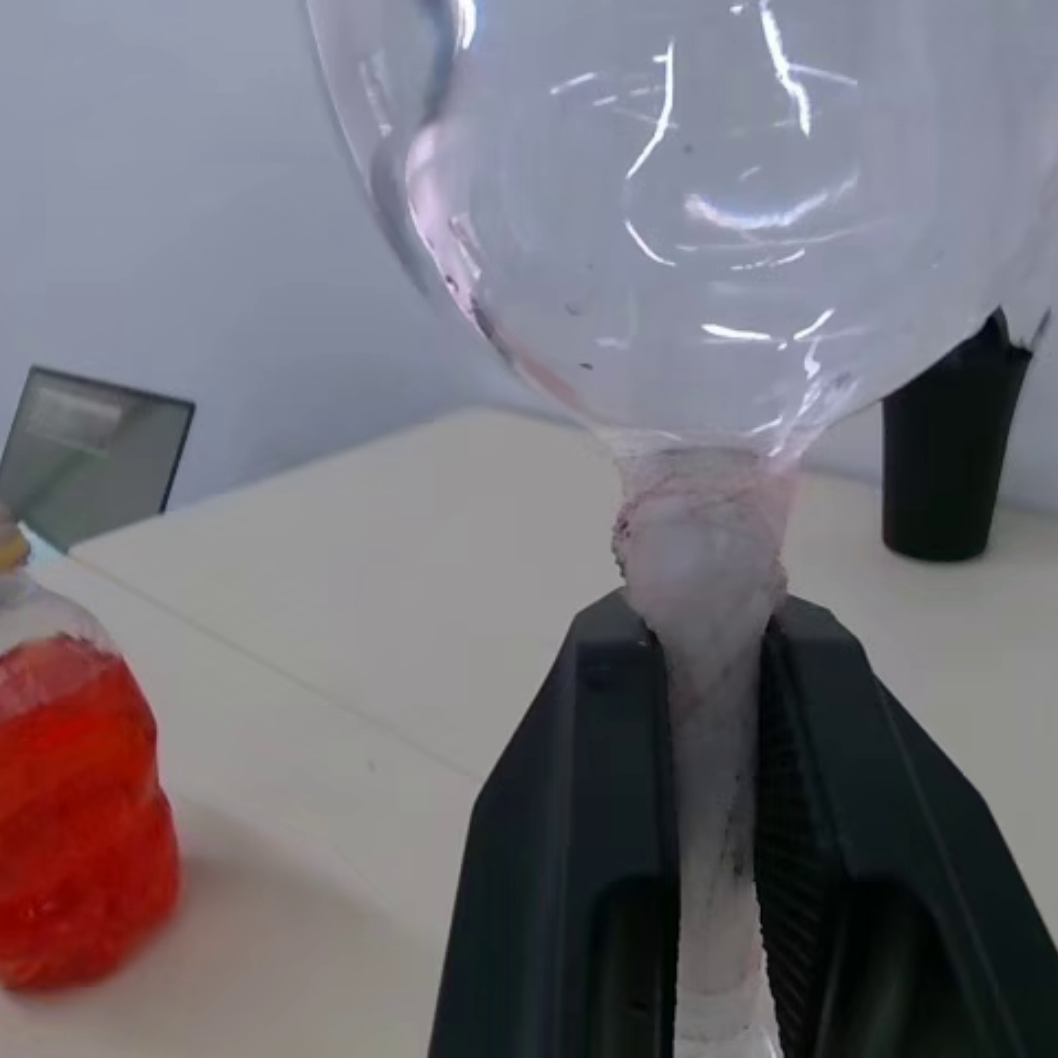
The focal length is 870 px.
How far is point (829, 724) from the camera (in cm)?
6.9
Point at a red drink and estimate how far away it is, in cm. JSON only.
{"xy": [23, 821], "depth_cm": 25.4}
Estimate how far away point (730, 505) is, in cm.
7.9
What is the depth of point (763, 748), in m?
0.08
